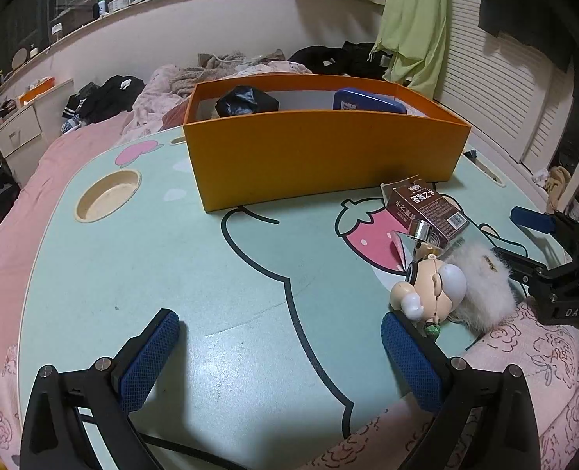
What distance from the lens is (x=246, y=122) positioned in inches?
5.22

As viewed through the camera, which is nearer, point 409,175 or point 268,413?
point 268,413

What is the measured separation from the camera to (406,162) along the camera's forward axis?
19.4 cm

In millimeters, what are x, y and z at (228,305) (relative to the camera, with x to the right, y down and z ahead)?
(-35, 41, 133)

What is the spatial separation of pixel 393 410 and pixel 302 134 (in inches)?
6.79

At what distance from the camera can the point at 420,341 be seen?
0.083 m

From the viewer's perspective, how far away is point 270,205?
187 mm

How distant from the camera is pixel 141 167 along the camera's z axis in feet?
0.744

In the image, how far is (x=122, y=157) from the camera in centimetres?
24.6

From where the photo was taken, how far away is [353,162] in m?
0.180

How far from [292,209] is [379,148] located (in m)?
0.086

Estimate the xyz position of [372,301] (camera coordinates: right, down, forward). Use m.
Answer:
(0.051, 0.040, 0.137)

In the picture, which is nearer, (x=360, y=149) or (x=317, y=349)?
(x=317, y=349)

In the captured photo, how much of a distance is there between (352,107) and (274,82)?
94 millimetres

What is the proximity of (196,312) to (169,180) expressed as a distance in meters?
0.142

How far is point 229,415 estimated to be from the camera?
9.2 cm

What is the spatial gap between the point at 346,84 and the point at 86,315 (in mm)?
334

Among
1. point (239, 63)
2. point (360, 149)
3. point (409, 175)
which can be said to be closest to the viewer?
point (360, 149)

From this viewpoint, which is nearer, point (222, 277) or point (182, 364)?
point (182, 364)

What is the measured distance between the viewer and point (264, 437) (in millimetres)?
86

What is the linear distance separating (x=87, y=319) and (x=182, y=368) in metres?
0.083

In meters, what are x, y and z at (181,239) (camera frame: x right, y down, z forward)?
(-0.078, 0.003, 0.164)

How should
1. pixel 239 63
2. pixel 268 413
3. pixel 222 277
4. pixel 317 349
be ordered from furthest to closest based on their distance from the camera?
pixel 239 63
pixel 222 277
pixel 317 349
pixel 268 413
